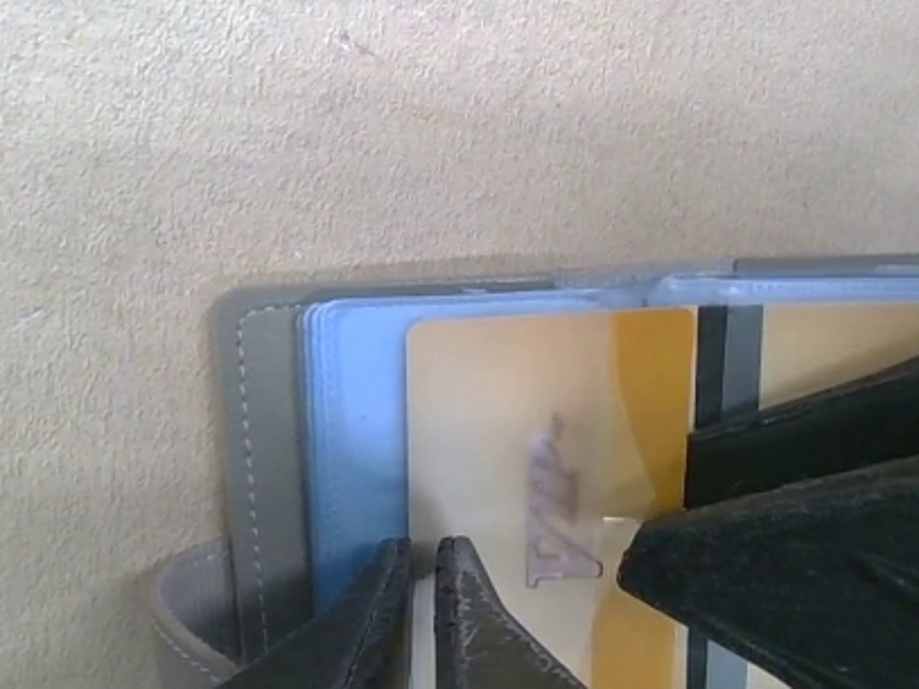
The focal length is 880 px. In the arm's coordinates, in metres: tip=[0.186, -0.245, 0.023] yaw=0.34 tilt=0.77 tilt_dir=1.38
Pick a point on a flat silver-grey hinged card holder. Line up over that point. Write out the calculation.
Flat silver-grey hinged card holder: at (263, 425)
Where the gripper would land: (397, 536)
Offset right in the image ≈ -0.024 m
Offset up in the image ≈ 0.023 m
Image right, in the arm's axes = (cos(yaw), sin(yaw)) = (cos(0.34), sin(0.34)) = (0.943, 0.333)
Image up, in the arm's axes = (-sin(yaw), cos(yaw)) = (-0.333, 0.943)
Move = offset right × image right + offset up × image up = -0.024 × (0.943, 0.333) + 0.023 × (-0.333, 0.943) = (-0.030, 0.014) m
Target = tip + move = (0.186, -0.245) + (-0.030, 0.014) = (0.156, -0.231) m
Distance to move = √((-0.030)² + 0.014²) = 0.033 m
Lined up to begin with (within 0.02 m)? 0.033 ≥ 0.02, so no
